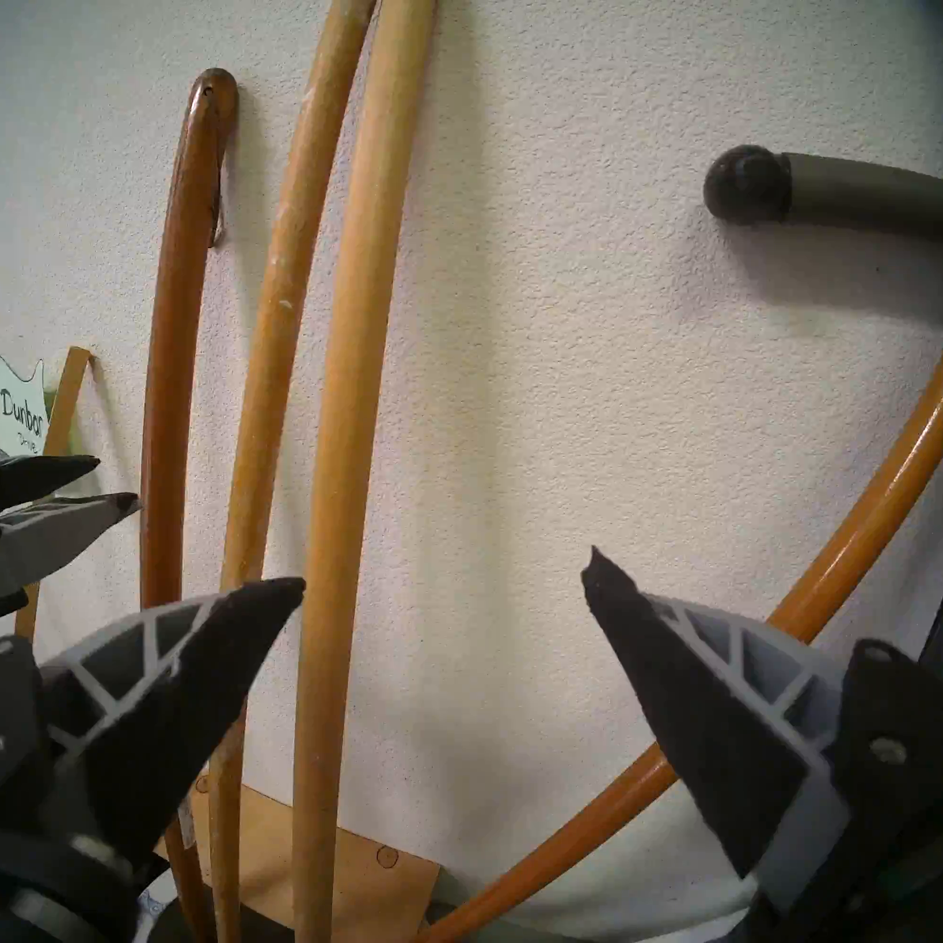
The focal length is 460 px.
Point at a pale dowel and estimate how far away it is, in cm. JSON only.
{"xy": [402, 37], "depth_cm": 21.4}
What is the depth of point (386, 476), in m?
0.345
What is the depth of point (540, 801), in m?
0.406
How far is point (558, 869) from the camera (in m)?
0.244
